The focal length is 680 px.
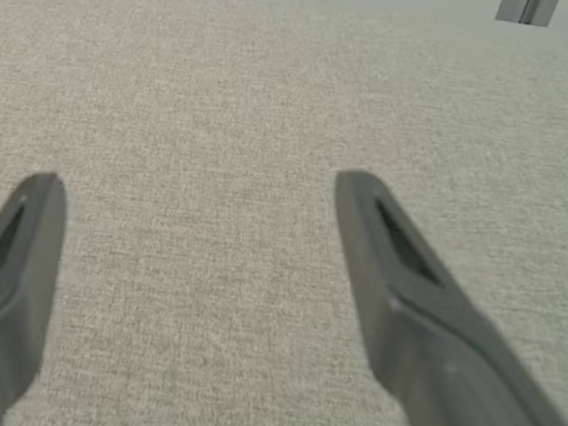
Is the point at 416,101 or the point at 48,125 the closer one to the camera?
the point at 48,125

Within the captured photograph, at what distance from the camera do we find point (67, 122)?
0.290 meters

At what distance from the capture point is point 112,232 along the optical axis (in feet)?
0.796

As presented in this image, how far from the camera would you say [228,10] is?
1.393ft

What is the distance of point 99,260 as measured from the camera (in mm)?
233

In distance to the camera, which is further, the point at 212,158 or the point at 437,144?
the point at 437,144

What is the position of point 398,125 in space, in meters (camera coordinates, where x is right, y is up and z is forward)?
(0.054, 0.042, 0.326)

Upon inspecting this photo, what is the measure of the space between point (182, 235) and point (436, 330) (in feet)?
0.583

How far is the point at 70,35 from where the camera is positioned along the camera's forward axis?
1.182 ft

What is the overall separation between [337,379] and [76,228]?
104 millimetres

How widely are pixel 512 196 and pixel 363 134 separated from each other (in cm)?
6.8

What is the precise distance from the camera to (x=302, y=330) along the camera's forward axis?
0.226 metres

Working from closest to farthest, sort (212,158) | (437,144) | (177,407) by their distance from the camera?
(177,407) < (212,158) < (437,144)

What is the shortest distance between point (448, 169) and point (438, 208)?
29mm

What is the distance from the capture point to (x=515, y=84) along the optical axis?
383 millimetres

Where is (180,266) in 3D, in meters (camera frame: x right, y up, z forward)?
(-0.035, -0.018, 0.237)

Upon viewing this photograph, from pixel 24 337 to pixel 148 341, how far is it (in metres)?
0.135

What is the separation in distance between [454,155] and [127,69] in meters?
0.162

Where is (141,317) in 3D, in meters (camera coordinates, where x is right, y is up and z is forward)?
(-0.045, -0.033, 0.218)

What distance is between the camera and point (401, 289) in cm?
8.2

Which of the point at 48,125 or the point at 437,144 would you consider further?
the point at 437,144

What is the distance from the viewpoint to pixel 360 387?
0.215 metres

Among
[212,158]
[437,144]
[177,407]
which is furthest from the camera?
[437,144]
